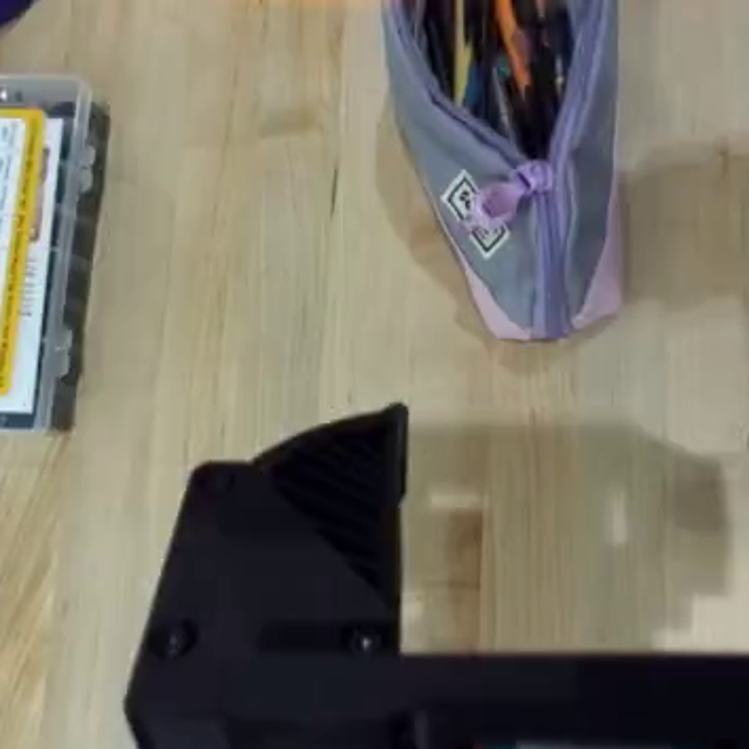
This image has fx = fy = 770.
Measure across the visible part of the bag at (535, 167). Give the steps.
Real size ≈ 9.5 cm
Edges: (417, 171), (614, 166)
Apparent size = √((614 − 417)² + (171 − 166)²) = 197 px
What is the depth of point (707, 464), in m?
0.388
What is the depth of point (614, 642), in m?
0.380
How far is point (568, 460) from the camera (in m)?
0.395
